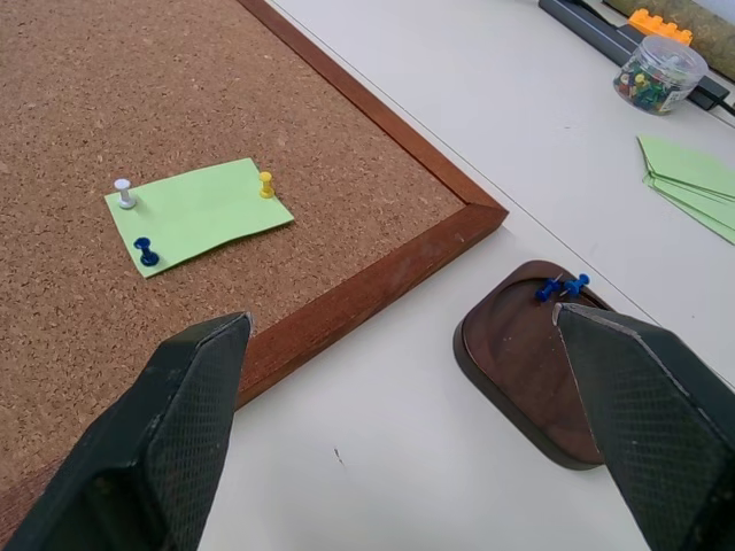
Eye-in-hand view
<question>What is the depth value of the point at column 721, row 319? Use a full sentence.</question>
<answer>Seen from the camera, the point at column 721, row 319 lies at a depth of 27.9 cm.</answer>
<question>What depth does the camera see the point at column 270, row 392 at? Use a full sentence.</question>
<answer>From the lens, the point at column 270, row 392 is about 19.4 cm away.</answer>
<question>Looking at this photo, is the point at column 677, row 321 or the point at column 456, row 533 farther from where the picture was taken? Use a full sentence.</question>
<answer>Between the point at column 677, row 321 and the point at column 456, row 533, the greater distance from the camera belongs to the point at column 677, row 321.</answer>
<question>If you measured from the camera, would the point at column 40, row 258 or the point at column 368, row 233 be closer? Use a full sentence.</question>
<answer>Of the point at column 40, row 258 and the point at column 368, row 233, nearest the camera position is the point at column 40, row 258.</answer>
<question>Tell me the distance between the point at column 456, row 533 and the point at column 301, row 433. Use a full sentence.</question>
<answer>The actual distance between the point at column 456, row 533 and the point at column 301, row 433 is close to 7.3 cm.</answer>
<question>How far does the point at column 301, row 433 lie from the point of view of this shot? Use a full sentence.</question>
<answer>The point at column 301, row 433 has a depth from the camera of 18.7 cm.</answer>
